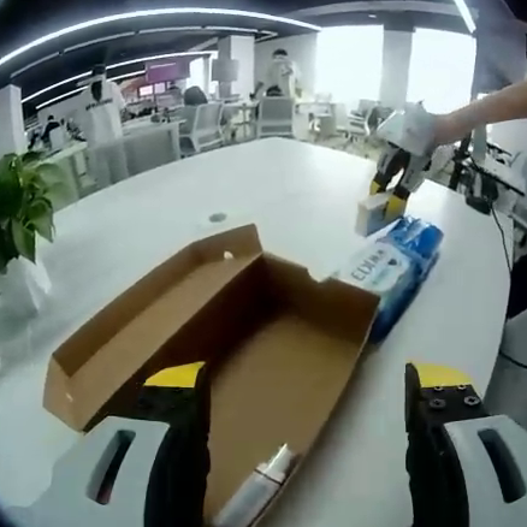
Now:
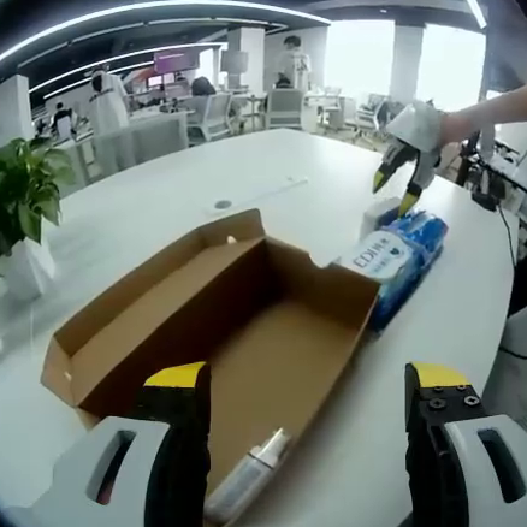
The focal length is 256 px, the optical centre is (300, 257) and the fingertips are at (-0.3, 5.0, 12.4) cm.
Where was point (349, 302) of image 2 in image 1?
[349, 317]
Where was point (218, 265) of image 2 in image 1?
[216, 282]
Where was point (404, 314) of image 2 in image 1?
[404, 323]
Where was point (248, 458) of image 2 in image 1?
[255, 474]
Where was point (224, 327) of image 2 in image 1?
[225, 344]
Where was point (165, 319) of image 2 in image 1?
[165, 339]
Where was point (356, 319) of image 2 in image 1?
[357, 334]
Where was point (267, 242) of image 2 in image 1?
[265, 258]
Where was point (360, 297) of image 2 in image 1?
[360, 312]
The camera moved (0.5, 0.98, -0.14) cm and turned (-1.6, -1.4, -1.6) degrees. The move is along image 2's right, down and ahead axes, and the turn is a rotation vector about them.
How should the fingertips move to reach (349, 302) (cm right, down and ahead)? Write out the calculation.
Match in image 1: (349, 317)
Lens distortion: small
Without the rotation = (349, 317) rotated by (1.6, 1.4, 1.6) degrees = (354, 311)
Disparity in y = 311 - 302 = 9 px, too small to triangulate
Depth ~ 29.1 cm
Right of the camera ~ 5.7 cm
Down from the camera ~ 5.2 cm
Offset = (right, down, depth) - fingertips = (5.7, 5.2, 29.1) - (-0.3, 5.0, 12.4) = (6.0, 0.2, 16.7) cm
Between the fingers? no
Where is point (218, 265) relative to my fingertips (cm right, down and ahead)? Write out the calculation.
Match in image 1: (216, 282)
Lens distortion: small
Without the rotation = (216, 282) rotated by (1.6, 1.4, 1.6) degrees = (222, 272)
Disparity in y = 272 - 265 = 7 px, too small to triangulate
Depth ~ 28.5 cm
Right of the camera ~ -9.5 cm
Down from the camera ~ 0.9 cm
Offset = (right, down, depth) - fingertips = (-9.5, 0.9, 28.5) - (-0.3, 5.0, 12.4) = (-9.2, -4.1, 16.1) cm
Between the fingers? no
